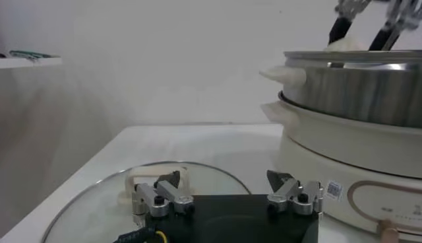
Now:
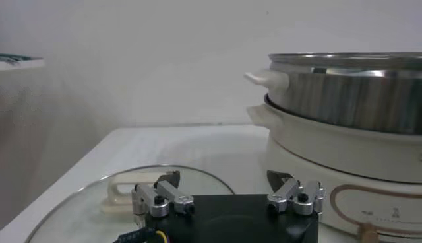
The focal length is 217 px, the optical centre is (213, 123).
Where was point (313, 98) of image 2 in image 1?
[330, 93]
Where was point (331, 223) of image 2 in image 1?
[348, 220]
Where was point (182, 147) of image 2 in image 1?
[194, 145]
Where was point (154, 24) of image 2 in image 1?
[167, 23]
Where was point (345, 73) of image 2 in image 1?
[363, 67]
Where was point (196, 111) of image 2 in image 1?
[207, 110]
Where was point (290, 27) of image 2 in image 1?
[302, 26]
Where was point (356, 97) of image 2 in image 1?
[375, 91]
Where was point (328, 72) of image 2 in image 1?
[345, 66]
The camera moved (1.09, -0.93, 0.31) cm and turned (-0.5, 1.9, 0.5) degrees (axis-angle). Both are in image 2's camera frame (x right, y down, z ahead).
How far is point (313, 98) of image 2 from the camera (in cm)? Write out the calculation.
Same point in image 1: (330, 93)
Lens distortion: small
Without the rotation = (330, 93) rotated by (0.5, -1.9, -0.5) degrees = (321, 91)
Disparity in x = 321 - 313 = 8 px, too small to triangulate
Estimated depth ≈ 25.7 cm
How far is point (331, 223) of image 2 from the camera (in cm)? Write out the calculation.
Same point in image 1: (348, 220)
Lens distortion: small
Without the rotation = (348, 220) rotated by (0.5, -1.9, -0.5) degrees = (339, 215)
Disparity in x = 339 - 331 = 8 px, too small to triangulate
Estimated depth ≈ 27.7 cm
